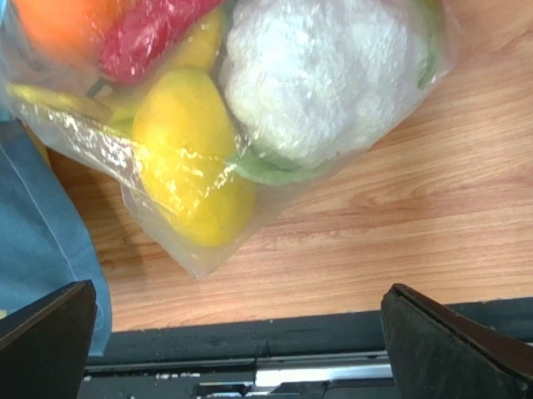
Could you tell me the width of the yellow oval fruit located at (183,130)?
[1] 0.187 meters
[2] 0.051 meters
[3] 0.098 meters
2
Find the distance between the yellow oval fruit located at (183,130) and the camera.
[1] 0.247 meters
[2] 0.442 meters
1
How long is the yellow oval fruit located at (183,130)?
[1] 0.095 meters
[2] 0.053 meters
1
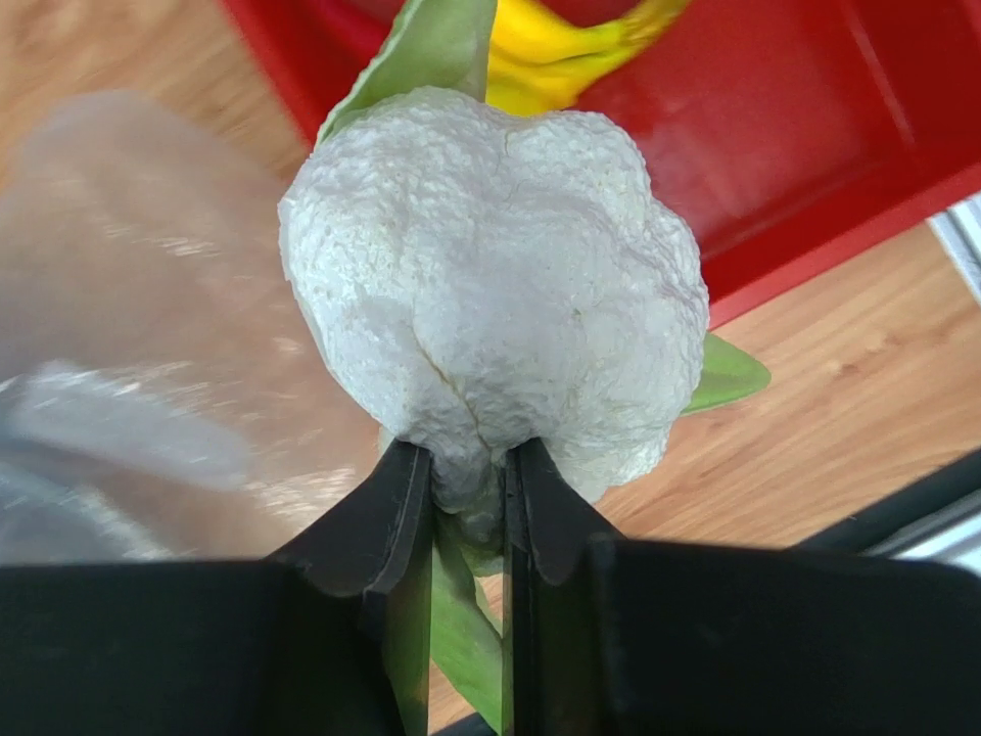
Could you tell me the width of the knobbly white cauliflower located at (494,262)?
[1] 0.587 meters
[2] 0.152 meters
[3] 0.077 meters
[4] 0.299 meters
3
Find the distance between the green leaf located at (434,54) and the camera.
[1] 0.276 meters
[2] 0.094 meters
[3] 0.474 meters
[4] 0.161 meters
4
